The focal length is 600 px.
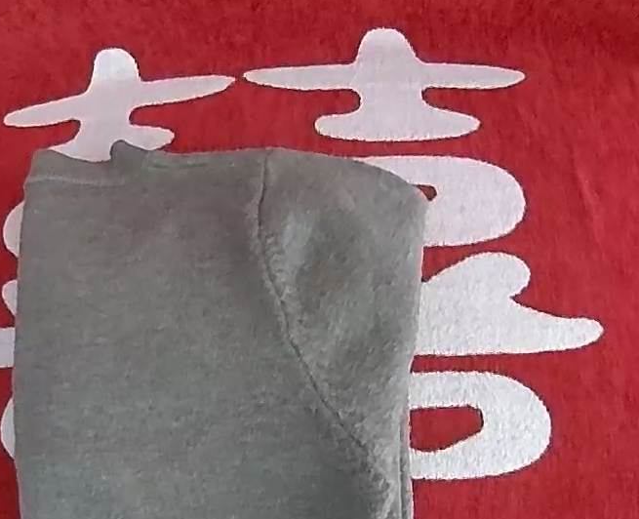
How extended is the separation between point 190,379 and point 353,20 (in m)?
0.255

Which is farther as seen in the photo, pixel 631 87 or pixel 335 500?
pixel 631 87

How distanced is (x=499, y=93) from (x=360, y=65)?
0.091m

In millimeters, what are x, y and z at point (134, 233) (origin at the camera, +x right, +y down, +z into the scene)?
(-97, -16, 311)

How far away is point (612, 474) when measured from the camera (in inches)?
11.01

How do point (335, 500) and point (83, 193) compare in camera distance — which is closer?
point (335, 500)

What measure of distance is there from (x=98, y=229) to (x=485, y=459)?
0.783 ft

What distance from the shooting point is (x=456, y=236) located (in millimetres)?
334

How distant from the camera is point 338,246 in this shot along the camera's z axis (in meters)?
0.281

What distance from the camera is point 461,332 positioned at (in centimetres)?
31.4

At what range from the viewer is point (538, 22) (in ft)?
1.211

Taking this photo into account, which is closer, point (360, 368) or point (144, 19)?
point (360, 368)

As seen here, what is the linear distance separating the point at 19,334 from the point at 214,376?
11.8 cm

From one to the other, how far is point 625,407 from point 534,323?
6.9 centimetres

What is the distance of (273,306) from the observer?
0.904 feet

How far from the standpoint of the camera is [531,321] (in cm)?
31.3

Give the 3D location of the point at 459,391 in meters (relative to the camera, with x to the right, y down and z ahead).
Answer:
(0.072, 0.067, 0.302)

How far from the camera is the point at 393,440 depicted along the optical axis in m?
0.251

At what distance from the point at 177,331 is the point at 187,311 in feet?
0.035

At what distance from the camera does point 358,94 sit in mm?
379

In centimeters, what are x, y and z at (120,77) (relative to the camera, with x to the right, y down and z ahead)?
(-14.1, -13.7, 41.1)
